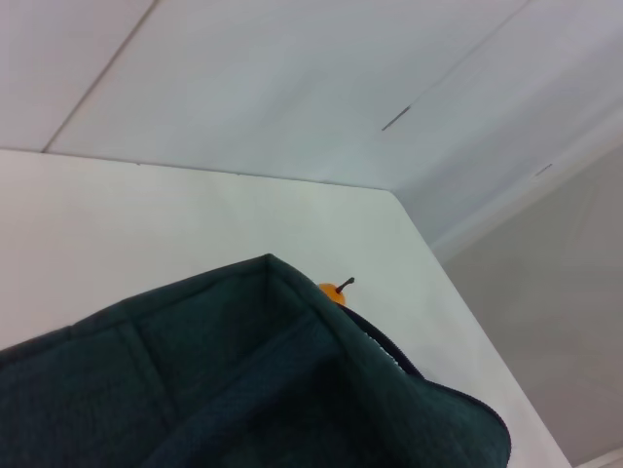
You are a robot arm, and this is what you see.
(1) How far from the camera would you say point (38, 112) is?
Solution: 40.4 cm.
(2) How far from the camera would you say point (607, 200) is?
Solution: 135.9 cm.
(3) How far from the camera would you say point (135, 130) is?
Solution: 47.3 cm.
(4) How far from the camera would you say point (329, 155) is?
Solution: 69.4 cm.
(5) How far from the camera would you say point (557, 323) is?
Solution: 142.3 cm.
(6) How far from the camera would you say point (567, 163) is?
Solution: 127.3 cm.
